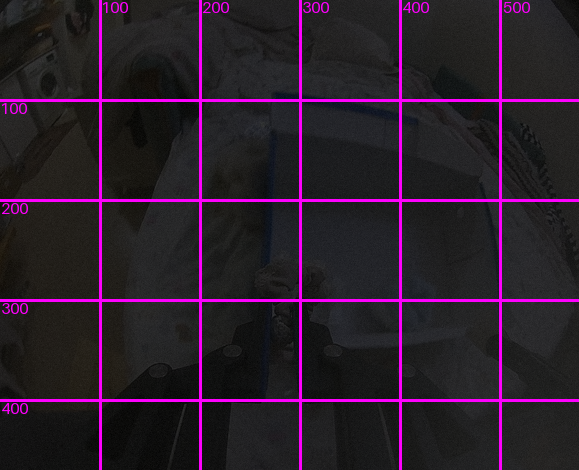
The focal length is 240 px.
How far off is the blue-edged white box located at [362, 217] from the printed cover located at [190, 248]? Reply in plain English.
My estimate is 27.1 cm.
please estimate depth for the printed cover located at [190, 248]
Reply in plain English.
33.5 cm from the camera.
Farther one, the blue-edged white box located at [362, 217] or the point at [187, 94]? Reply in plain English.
the point at [187, 94]
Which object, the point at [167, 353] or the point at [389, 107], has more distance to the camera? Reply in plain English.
The point at [389, 107] is the farther one.
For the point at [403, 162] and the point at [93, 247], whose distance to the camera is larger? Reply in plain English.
The point at [93, 247] is further away.
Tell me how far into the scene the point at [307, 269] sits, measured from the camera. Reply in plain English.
Estimated at 14.0 cm.
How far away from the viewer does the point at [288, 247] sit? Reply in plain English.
Maybe 34.3 cm.
